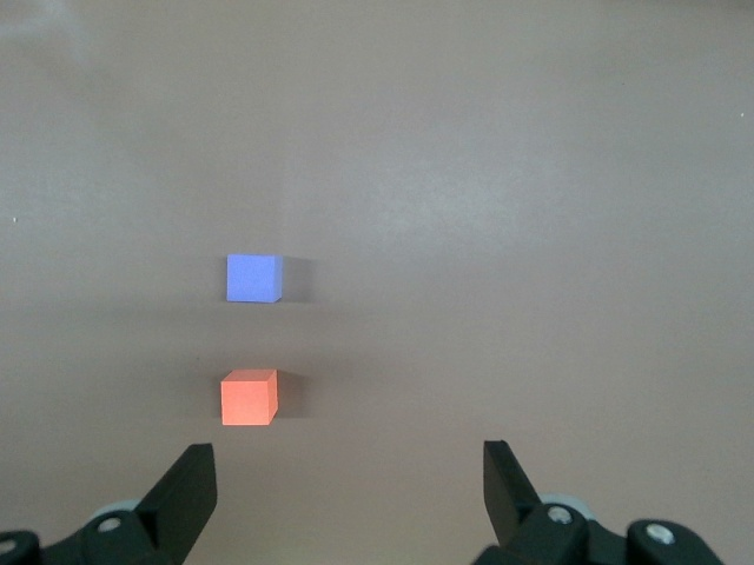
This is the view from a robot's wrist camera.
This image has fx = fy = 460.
### Teleop here, how wide is the orange block @ x=247, y=389 so I can set the jaws? (in cm)
About 7.3 centimetres

### Straight-line distance, the blue block @ x=255, y=276 to the orange block @ x=247, y=389? (in cm)
About 15.1 centimetres

### Range to the orange block @ x=247, y=389? (in cm)
About 60.1 centimetres

